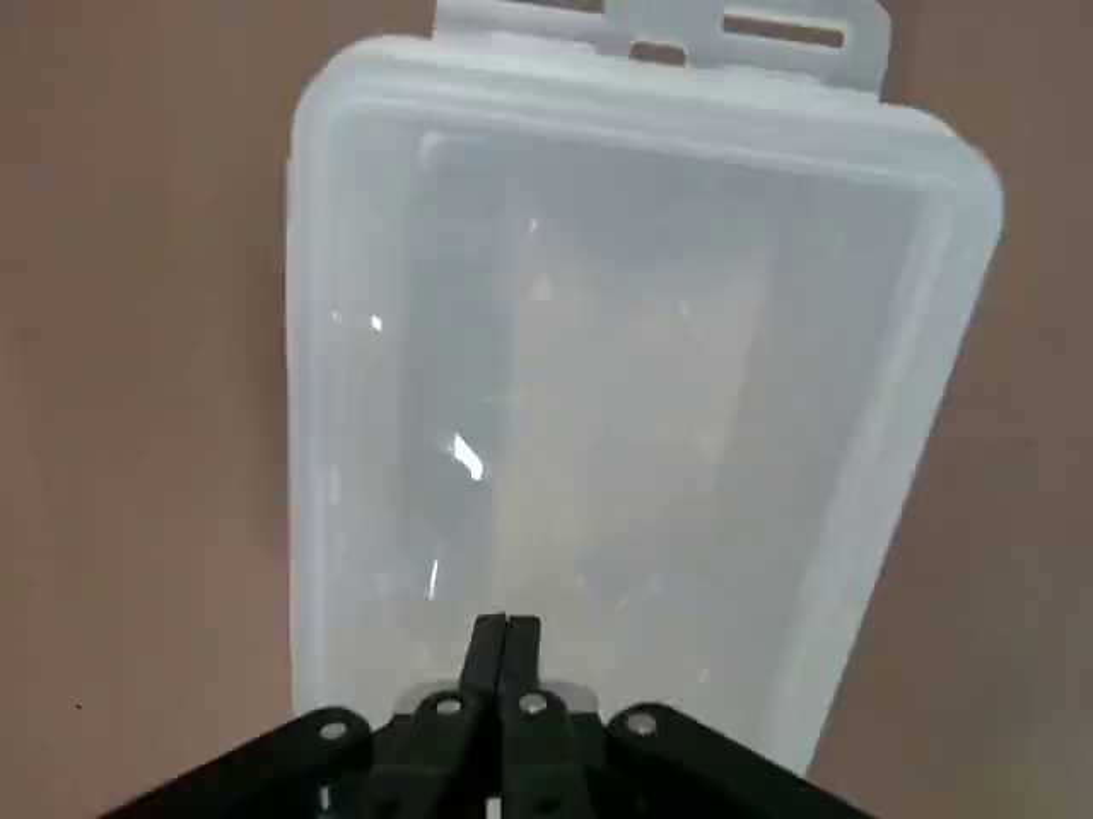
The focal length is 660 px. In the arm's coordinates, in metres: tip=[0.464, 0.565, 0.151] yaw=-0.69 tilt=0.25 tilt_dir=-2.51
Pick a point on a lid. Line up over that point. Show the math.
Lid: at (627, 316)
Spot straight below the gripper: (547, 441)
Gap right in the image ≈ 0.031 m
Gap up in the image ≈ 0.052 m
Image right, in the arm's axes = (cos(yaw), sin(yaw)) = (cos(-0.69), sin(-0.69)) = (0.771, -0.637)
Image up, in the arm's axes = (-sin(yaw), cos(yaw)) = (0.637, 0.771)
Move = gap right × image right + gap up × image up = 0.031 × (0.771, -0.637) + 0.052 × (0.637, 0.771) = (0.057, 0.020) m
Target = tip + move = (0.464, 0.565) + (0.057, 0.020) = (0.521, 0.585) m
Distance to move = √(0.057² + 0.020²) = 0.060 m
Lined up to begin with (within 0.02 m)? 0.060 ≥ 0.02, so no
